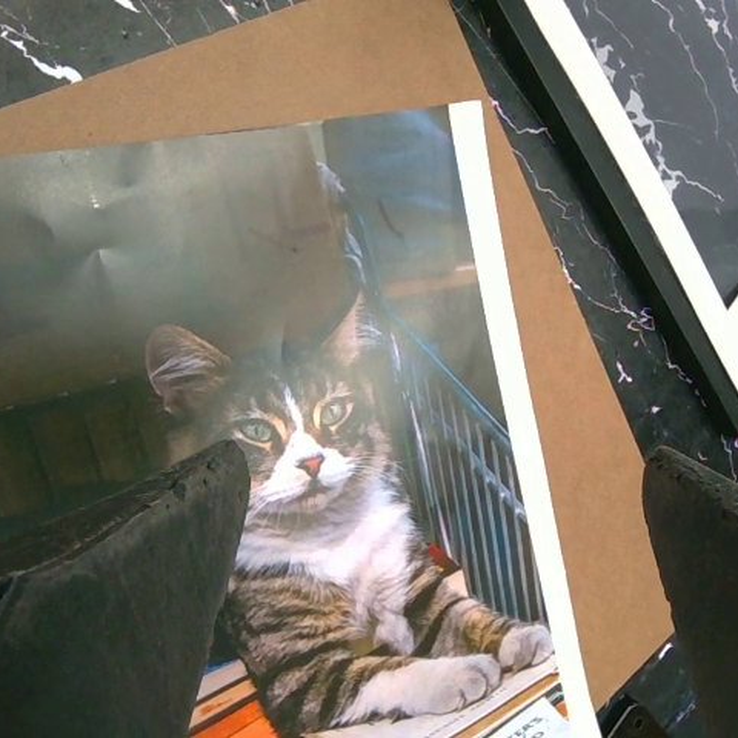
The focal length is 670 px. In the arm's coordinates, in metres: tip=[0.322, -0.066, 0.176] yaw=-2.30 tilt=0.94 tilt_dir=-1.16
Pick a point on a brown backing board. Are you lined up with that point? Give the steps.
Brown backing board: pixel (363, 57)
Spot straight below the gripper: (267, 399)
Offset right in the picture ≈ 0.044 m
Offset up in the picture ≈ 0.152 m
Picture right, in the arm's axes = (cos(yaw), sin(yaw)) = (cos(-2.30), sin(-2.30)) = (-0.666, -0.746)
Picture up, in the arm's axes = (-sin(yaw), cos(yaw)) = (0.746, -0.666)
Move = offset right × picture right + offset up × picture up = 0.044 × (-0.666, -0.746) + 0.152 × (0.746, -0.666) = (0.084, -0.134) m
Target = tip + move = (0.322, -0.066) + (0.084, -0.134) = (0.406, -0.200) m
Length of the move = √(0.084² + (-0.134)²) = 0.158 m
Lined up (within 0.02 m)? 0.158 ≥ 0.02, so no
